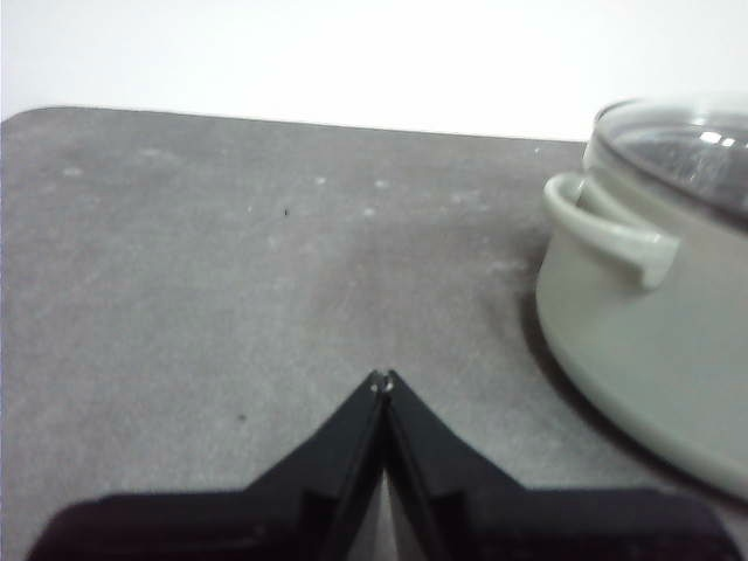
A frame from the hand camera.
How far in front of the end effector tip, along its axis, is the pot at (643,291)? ~11.0 cm
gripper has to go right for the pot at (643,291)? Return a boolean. true
